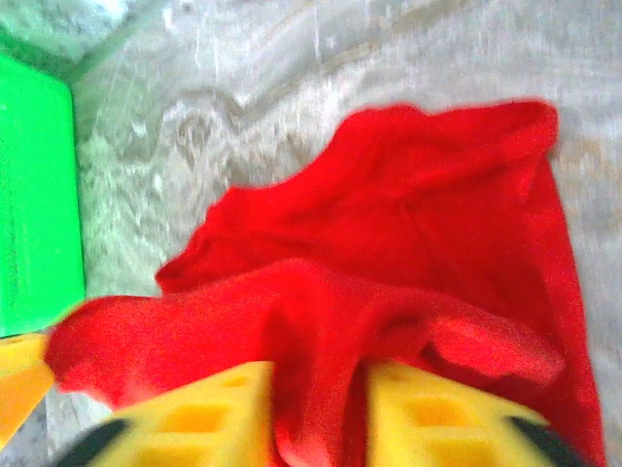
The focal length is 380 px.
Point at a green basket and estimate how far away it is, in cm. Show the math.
Pixel: (42, 276)
Edges: (42, 73), (42, 328)
Apparent span = 328 − 73 = 255 px
Physical span ≈ 30.5 cm
Depth = focal length × physical span ÷ apparent span = 380 × 30.5 ÷ 255 = 45.5 cm
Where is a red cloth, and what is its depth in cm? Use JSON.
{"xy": [415, 248], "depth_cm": 21.0}
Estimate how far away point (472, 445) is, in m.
0.059
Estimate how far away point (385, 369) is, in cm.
8.3
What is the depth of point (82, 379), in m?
0.211
